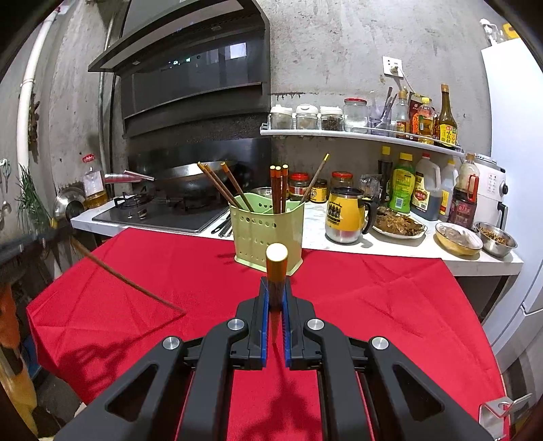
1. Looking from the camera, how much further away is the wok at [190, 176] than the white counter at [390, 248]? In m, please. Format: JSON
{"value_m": 0.12}
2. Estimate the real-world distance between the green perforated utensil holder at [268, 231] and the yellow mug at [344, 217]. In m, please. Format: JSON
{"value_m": 0.21}
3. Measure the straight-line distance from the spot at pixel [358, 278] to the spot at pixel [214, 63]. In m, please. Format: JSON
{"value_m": 0.97}
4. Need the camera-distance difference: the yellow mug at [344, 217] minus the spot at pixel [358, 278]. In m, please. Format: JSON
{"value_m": 0.10}
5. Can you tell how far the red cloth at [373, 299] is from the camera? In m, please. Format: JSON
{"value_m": 0.33}
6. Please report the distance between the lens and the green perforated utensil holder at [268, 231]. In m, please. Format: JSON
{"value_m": 0.38}
